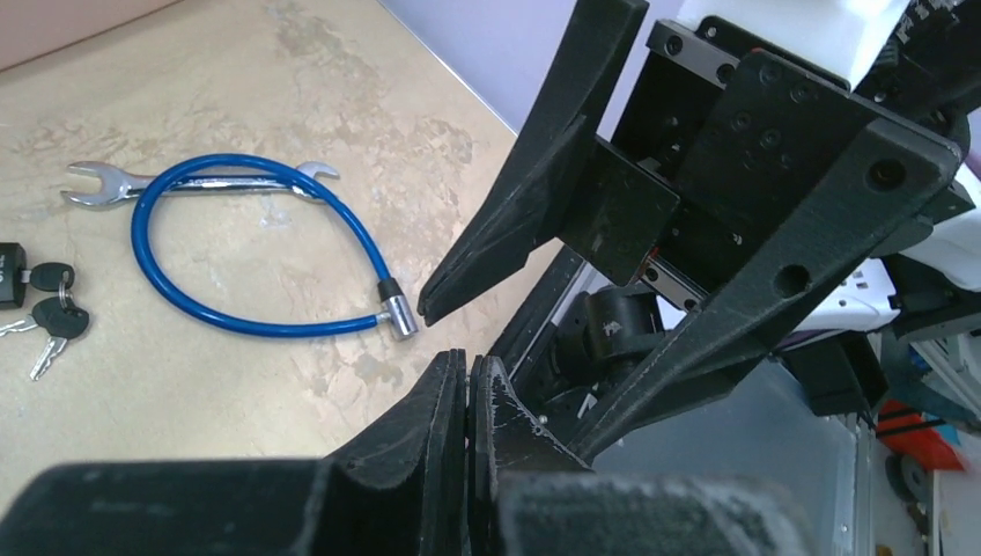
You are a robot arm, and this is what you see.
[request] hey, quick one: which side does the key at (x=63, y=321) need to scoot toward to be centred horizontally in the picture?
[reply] right
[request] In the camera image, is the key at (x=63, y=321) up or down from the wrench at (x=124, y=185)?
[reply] down
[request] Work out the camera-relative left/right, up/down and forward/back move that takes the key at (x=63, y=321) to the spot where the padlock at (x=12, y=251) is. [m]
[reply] 0.028 to the left, 0.049 up, 0.007 back
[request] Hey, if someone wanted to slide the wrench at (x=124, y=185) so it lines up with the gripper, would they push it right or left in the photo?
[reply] right
